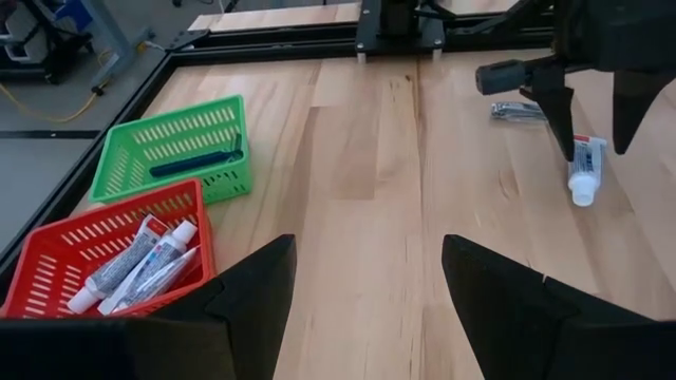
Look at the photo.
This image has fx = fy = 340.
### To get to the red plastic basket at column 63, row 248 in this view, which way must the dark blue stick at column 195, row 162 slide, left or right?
Left.

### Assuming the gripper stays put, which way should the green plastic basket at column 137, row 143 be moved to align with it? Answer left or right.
Right.

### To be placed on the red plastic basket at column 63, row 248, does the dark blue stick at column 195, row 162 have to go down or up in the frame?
Down.

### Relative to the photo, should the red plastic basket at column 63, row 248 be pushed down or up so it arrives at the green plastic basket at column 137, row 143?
Up.

